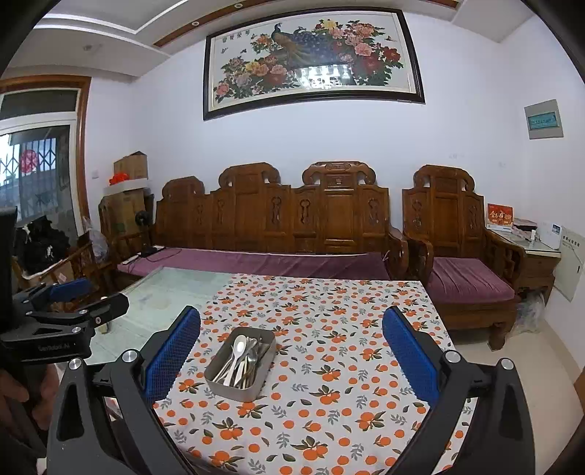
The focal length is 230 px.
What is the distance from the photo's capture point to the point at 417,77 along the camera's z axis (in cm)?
112.8

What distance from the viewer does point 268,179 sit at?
1.67 m

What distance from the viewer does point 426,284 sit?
37.43 inches

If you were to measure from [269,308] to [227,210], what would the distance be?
47.62 inches

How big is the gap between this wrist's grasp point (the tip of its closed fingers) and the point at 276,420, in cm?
38.8

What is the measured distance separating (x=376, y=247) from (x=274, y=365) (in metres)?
1.20

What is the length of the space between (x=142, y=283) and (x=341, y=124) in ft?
5.33

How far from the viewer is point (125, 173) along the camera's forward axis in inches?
70.18

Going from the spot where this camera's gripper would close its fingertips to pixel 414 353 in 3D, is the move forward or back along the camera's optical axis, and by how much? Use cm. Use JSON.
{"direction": "back", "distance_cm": 5.0}

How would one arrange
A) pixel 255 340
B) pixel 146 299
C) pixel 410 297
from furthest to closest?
pixel 146 299
pixel 410 297
pixel 255 340

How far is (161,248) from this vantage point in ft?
6.08

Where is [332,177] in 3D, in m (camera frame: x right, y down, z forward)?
(0.292, -0.496, 1.535)

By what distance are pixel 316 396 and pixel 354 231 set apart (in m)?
1.25

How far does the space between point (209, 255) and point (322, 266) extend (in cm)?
87.1

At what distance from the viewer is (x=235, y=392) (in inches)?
15.31

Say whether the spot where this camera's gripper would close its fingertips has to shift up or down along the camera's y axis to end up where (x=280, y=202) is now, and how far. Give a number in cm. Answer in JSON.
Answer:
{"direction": "up", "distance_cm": 36.6}

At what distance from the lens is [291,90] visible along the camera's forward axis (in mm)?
1423

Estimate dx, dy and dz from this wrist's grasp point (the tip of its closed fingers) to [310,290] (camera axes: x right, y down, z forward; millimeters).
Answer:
(77, 136, 749)

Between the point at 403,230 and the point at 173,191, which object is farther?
the point at 173,191

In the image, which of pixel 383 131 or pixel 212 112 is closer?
pixel 383 131

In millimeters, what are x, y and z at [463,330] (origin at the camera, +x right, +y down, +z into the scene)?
(1015, 497, 969)

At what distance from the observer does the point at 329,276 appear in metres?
1.23

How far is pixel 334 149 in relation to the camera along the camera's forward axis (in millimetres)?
1498

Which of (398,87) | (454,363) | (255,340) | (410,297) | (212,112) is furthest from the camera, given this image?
(212,112)

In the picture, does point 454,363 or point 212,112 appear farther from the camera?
point 212,112

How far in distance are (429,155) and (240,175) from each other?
1.46 meters

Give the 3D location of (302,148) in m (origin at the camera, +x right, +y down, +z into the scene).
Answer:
(0.082, -0.723, 1.557)
